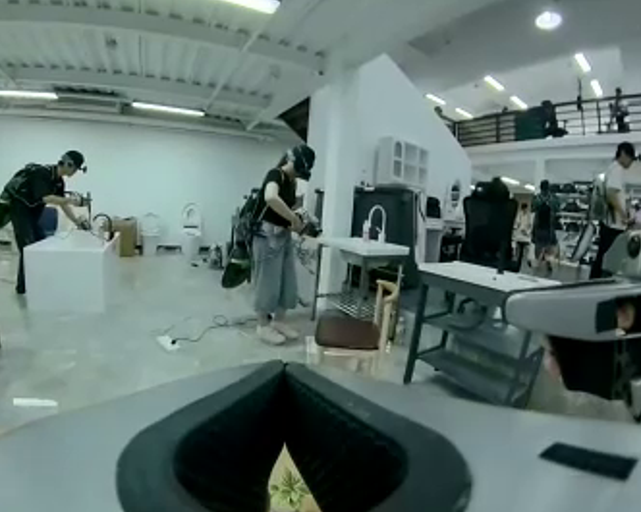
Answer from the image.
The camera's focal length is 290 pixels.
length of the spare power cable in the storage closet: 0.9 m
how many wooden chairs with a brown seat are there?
just one
What depth does the camera see point (259, 290) at?
7.3 ft, roughly.
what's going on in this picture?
a wide view from a gripper camera shows a bright, white-walled workshop where people wearing headgear and backpacks work at tables and counters, with a wooden chair and a metal-framed table nearby.
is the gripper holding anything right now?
no, it doesn't seem to be holding anything
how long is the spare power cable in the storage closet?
0.9 m
